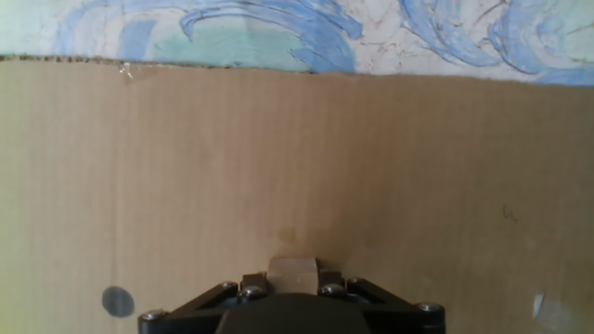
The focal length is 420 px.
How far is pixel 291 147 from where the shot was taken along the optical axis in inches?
11.11

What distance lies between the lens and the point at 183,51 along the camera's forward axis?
282 millimetres

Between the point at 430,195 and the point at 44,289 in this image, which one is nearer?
the point at 430,195

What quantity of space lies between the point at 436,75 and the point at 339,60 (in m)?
0.064

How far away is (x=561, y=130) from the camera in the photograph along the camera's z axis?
27.3cm

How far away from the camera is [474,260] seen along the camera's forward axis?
11.25 inches

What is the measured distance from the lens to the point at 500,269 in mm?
286

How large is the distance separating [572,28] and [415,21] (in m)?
0.100

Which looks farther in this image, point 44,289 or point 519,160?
point 44,289

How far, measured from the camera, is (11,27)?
0.285 meters

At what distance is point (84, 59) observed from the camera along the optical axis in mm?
285

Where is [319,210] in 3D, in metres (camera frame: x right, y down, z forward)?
(0.014, 0.032, 0.286)

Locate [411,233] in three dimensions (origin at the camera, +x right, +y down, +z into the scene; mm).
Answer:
(76, 48, 285)

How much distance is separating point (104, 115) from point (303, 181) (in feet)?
0.466

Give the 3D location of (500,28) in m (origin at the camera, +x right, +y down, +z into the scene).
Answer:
(0.129, -0.087, 0.271)

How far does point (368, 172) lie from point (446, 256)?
0.079m

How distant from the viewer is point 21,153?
0.958ft

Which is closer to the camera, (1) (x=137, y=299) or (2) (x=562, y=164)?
(2) (x=562, y=164)

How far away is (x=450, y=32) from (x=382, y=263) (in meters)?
0.160

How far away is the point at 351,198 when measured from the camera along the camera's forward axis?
28.4cm

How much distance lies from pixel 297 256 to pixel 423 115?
128mm
